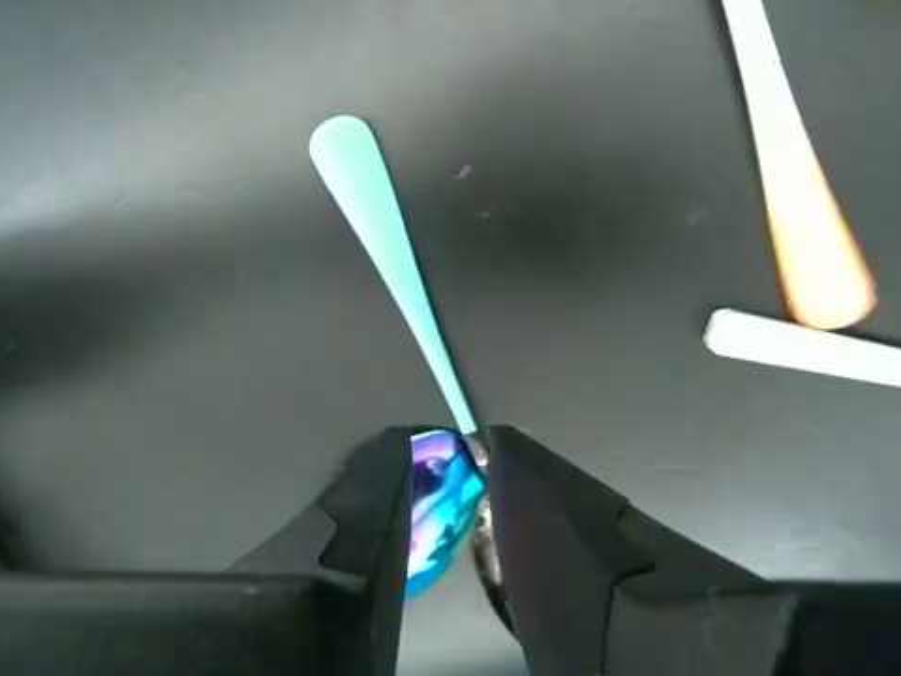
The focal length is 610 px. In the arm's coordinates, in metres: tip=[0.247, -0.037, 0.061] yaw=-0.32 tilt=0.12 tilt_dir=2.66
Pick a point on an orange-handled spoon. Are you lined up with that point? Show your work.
Orange-handled spoon: pixel (800, 207)
Going straight down, the gripper lands at: (455, 328)
Error right in the picture ≈ 0.086 m
Error up in the picture ≈ 0.037 m
Picture right, in the arm's axes = (cos(yaw), sin(yaw)) = (cos(-0.32), sin(-0.32)) = (0.949, -0.315)
Picture up, in the arm's axes = (-sin(yaw), cos(yaw)) = (0.315, 0.949)
Move = error right · picture right + error up · picture up = 0.086 · (0.949, -0.315) + 0.037 · (0.315, 0.949) = (0.093, 0.008) m
Target = tip + move = (0.247, -0.037) + (0.093, 0.008) = (0.340, -0.029) m
Length of the move = √(0.093² + 0.008²) = 0.093 m
Lined up (within 0.02 m)? 0.093 ≥ 0.02, so no
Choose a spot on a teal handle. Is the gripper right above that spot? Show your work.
Teal handle: pixel (383, 237)
Going straight down, the gripper lands at: (455, 328)
Error right in the picture ≈ -0.021 m
Error up in the picture ≈ 0.026 m
Picture right, in the arm's axes = (cos(yaw), sin(yaw)) = (cos(-0.32), sin(-0.32)) = (0.949, -0.315)
Picture up, in the arm's axes = (-sin(yaw), cos(yaw)) = (0.315, 0.949)
Move = error right · picture right + error up · picture up = -0.021 · (0.949, -0.315) + 0.026 · (0.315, 0.949) = (-0.012, 0.031) m
Target = tip + move = (0.247, -0.037) + (-0.012, 0.031) = (0.235, -0.006) m
Length of the move = √((-0.012)² + 0.031²) = 0.033 m
Lined up (within 0.02 m)? 0.033 ≥ 0.02, so no
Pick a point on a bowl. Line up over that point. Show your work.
Bowl: pixel (438, 483)
Going straight down, the gripper lands at: (455, 328)
Error right in the picture ≈ -0.004 m
Error up in the picture ≈ -0.050 m
Picture right, in the arm's axes = (cos(yaw), sin(yaw)) = (cos(-0.32), sin(-0.32)) = (0.949, -0.315)
Picture up, in the arm's axes = (-sin(yaw), cos(yaw)) = (0.315, 0.949)
Move = error right · picture right + error up · picture up = -0.004 · (0.949, -0.315) + (-0.050) · (0.315, 0.949) = (-0.020, -0.046) m
Target = tip + move = (0.247, -0.037) + (-0.020, -0.046) = (0.227, -0.083) m
Length of the move = √((-0.020)² + (-0.046)²) = 0.050 m
Lined up before the move (within 0.02 m)? 0.050 ≥ 0.02, so no
